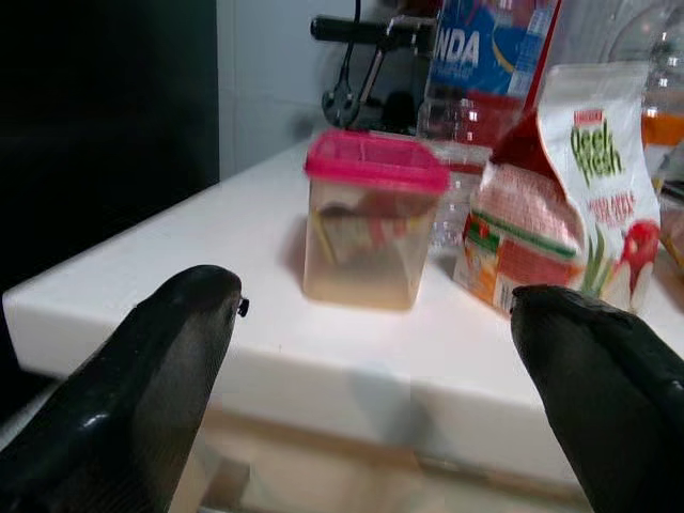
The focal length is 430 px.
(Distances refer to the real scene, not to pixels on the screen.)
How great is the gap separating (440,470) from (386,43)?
418 millimetres

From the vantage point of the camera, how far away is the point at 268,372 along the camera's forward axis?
170 mm

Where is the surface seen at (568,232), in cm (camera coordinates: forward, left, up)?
(17.4, -9.1, 0.7)

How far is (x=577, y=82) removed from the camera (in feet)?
0.586

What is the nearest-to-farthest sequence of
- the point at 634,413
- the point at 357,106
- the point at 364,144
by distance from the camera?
the point at 634,413 < the point at 364,144 < the point at 357,106

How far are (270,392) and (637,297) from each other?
174 millimetres

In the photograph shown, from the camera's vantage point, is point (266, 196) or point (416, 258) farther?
point (266, 196)

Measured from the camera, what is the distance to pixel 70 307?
0.182 meters

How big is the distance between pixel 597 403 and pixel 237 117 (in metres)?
0.716

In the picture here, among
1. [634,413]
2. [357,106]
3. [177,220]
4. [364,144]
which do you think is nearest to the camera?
[634,413]

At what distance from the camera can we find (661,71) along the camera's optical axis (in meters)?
0.244

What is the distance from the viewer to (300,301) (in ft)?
0.667

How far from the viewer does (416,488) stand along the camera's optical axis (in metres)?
0.190

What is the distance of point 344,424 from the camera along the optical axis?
0.173 m

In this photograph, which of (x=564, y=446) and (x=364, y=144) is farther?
(x=364, y=144)

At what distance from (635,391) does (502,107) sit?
0.707 ft

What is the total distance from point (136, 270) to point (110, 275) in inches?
0.45

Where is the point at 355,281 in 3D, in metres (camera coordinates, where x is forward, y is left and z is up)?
(0.200, -0.006, -0.014)

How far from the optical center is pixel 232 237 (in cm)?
26.5

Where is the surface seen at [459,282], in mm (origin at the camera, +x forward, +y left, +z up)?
(232, -63, -17)

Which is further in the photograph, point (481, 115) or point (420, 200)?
point (481, 115)

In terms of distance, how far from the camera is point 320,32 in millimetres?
518

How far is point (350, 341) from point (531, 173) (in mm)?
106
